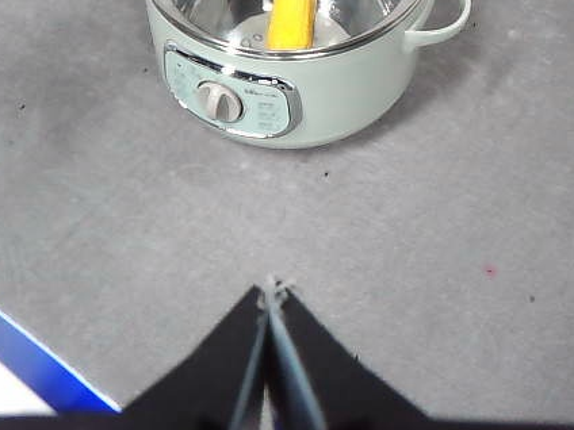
Question: Please give distance of pixel (194, 3) from pixel (217, 381). Use meters. Round it.
Answer: It's about 0.53 m.

Question: distance camera pixel (217, 381)
Use meters. Round it.
Answer: 0.09 m.

Question: In three-dimensional space, how far apart are pixel (344, 79) and pixel (171, 150) in meters? Round it.
Answer: 0.18 m or so.

Question: How far away from the viewer does pixel (218, 410) sit in meters? Round it.
Answer: It's about 0.08 m away.

Question: Give the depth of pixel (344, 79) relative to the camera. Use meters. Round it.
Answer: Roughly 0.46 m from the viewpoint.

Question: What's the straight distance from pixel (218, 410) over to pixel (515, 333) in meters? Round it.
Answer: Just about 0.44 m.

Question: Please determine whether pixel (171, 150) is closer to the camera than pixel (251, 106). Yes or no?
Answer: no

Question: Looking at this photo, what's the depth of pixel (194, 3) in meters? Round it.
Answer: About 0.56 m from the camera.

